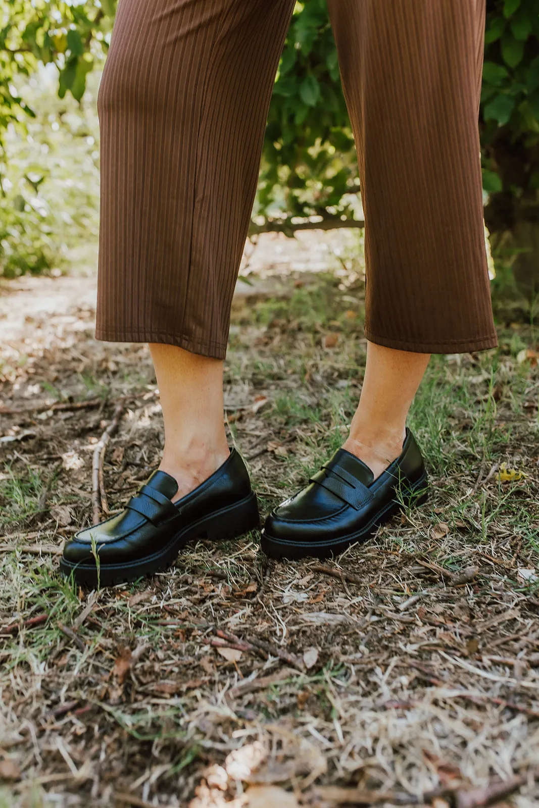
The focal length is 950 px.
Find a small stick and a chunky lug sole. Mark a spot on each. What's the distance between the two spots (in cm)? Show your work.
Small stick: at (98, 466), depth ~ 133.4 cm
Chunky lug sole: at (168, 554), depth ~ 110.1 cm
Gap in the image plane ~ 15.1 cm
Depth gap = 133.4 - 110.1 = 23.3 cm
Straight-line distance = sqrt(gap in the image plane**2 + depth gap**2) = sqrt(15.1**2 + 23.3**2) = 27.8 cm
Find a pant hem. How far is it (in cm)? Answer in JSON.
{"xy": [437, 346], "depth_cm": 104.5}
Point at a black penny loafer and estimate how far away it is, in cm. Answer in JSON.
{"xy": [161, 526], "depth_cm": 108.7}
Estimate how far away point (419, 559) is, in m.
1.090
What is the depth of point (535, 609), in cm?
99.6
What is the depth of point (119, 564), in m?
1.062
